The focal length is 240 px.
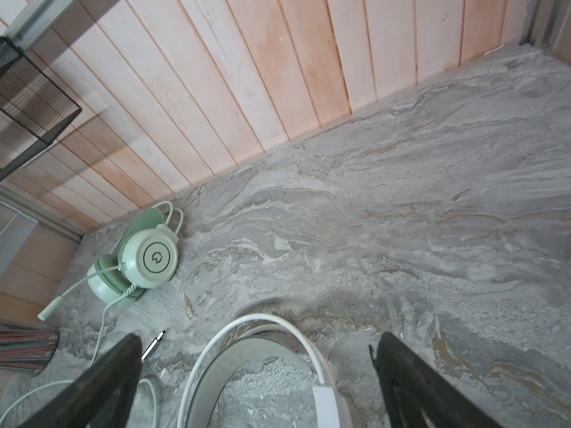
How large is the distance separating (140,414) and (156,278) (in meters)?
0.185

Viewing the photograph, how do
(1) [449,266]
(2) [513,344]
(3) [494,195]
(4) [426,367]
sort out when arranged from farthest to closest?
(3) [494,195], (1) [449,266], (2) [513,344], (4) [426,367]

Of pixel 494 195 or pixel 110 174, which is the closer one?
pixel 494 195

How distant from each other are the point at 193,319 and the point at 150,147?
39.2cm

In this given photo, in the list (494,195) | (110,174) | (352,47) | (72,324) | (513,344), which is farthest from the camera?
(110,174)

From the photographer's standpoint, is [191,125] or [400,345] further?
[191,125]

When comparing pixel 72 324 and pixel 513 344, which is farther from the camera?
pixel 72 324

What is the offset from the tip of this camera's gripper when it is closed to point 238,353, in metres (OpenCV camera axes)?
(-0.046, 0.110, 0.194)

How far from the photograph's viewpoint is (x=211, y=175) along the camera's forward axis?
0.608 m

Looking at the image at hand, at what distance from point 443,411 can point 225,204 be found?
46.3cm

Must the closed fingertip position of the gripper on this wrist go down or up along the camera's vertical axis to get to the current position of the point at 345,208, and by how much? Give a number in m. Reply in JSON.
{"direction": "up", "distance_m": 0.057}

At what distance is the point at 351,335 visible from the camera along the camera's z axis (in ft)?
0.924

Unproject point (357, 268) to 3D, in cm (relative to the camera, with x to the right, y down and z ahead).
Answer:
(8.8, 6.5, 31.9)

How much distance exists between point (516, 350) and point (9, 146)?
0.942 metres

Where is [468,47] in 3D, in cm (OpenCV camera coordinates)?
(30.6, -26.4, 44.3)

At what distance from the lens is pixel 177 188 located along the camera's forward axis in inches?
24.89

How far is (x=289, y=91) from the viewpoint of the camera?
47.1 centimetres

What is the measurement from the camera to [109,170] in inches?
22.69

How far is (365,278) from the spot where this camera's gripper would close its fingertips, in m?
0.241

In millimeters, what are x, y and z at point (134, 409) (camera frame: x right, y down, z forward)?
(-221, 268, 331)

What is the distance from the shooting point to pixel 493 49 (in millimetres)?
447

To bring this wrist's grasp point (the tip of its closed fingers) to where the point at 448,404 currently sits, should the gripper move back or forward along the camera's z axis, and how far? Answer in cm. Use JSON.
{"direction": "back", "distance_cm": 2.8}

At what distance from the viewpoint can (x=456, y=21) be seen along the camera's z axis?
1.358 feet

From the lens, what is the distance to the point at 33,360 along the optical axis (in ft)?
1.433

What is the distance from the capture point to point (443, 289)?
0.897 ft

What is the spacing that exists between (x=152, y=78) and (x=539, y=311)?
0.607m

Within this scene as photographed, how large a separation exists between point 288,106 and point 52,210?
2.557 ft
